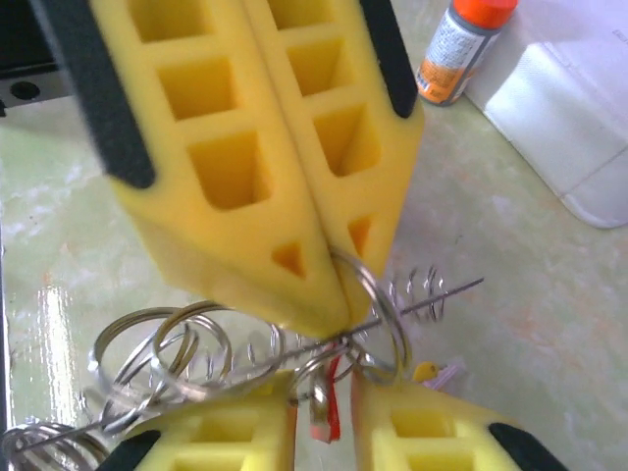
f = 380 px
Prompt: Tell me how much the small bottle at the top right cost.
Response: I can't tell its price from the photo.

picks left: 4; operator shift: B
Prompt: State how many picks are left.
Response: 4 picks

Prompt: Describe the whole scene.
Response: Yellow gripper fingers with square hollows and black edges reach over a pale, glossy surface, with more yellow pieces at the bottom of the view. Metal rings and coils are gathered around a thin rod near the fingertips. A small bottle and a white object sit near the upper right, and part of something dark is at the upper left.

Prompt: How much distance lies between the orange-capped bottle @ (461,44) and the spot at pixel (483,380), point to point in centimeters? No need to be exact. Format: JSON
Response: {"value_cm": 28}

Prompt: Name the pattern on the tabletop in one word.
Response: Marbled

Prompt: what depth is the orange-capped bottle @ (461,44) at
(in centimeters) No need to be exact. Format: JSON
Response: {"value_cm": 34}

